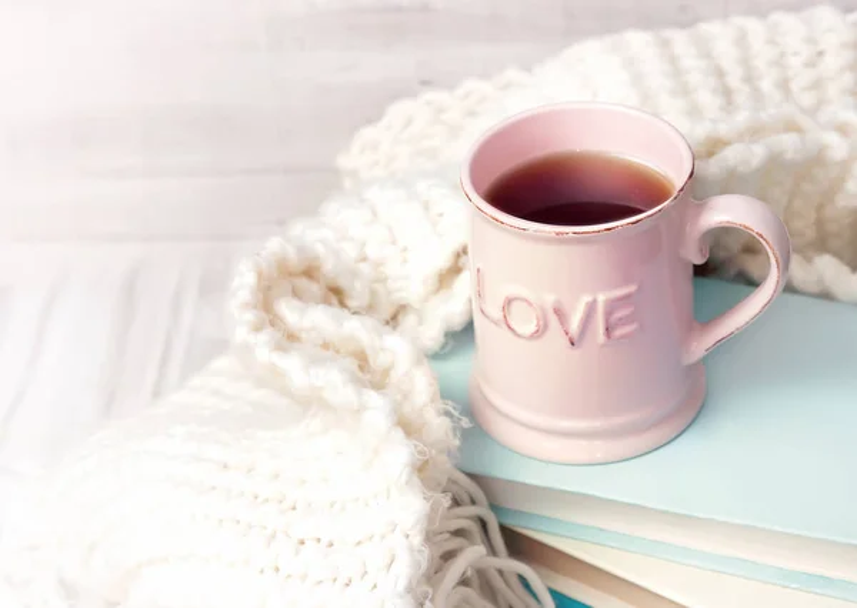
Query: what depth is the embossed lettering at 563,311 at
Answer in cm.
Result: Around 56 cm
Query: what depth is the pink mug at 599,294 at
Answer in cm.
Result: Around 55 cm
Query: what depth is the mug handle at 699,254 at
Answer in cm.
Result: Around 57 cm
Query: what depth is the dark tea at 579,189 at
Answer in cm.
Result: Around 60 cm
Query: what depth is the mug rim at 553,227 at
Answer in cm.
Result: Around 54 cm
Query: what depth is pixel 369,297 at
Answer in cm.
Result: Around 65 cm
